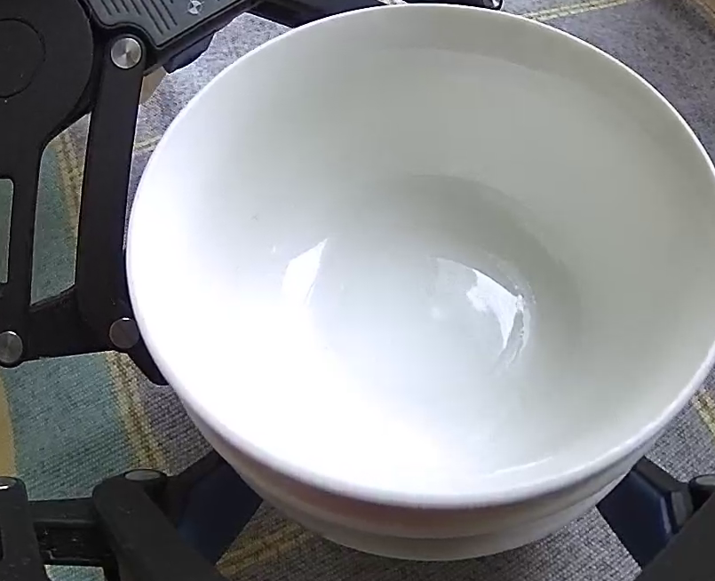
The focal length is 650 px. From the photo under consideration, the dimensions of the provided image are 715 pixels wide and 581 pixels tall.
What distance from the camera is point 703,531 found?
7.4 cm

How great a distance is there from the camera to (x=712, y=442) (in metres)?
0.175

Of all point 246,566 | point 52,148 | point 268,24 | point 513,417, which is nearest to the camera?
point 513,417

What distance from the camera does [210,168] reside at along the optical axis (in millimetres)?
122

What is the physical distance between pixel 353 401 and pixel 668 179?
0.075m

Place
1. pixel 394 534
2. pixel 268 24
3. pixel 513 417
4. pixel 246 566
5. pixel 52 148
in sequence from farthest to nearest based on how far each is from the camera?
1. pixel 268 24
2. pixel 52 148
3. pixel 246 566
4. pixel 513 417
5. pixel 394 534

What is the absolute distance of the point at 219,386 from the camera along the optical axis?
0.105m

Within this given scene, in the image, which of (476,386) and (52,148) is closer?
(476,386)

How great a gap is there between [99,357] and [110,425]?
0.079ft

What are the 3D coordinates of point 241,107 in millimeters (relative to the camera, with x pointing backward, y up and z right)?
(-125, 35, -23)

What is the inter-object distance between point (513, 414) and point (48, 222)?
18.0 centimetres

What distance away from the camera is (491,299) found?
0.462 feet

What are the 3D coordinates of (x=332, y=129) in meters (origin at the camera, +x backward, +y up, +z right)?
(-0.137, 0.034, -0.006)

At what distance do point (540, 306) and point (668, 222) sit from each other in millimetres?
34

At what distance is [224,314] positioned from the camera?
0.123 m

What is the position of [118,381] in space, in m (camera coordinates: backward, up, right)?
(-0.194, -0.028, -0.074)

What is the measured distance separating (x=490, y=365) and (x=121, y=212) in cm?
8.7

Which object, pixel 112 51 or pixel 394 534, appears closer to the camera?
pixel 394 534

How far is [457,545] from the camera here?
0.094 metres

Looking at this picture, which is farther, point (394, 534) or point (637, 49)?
point (637, 49)

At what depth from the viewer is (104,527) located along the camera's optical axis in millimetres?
86

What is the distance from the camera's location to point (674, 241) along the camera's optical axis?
0.366 feet

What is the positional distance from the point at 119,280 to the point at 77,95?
0.138 feet
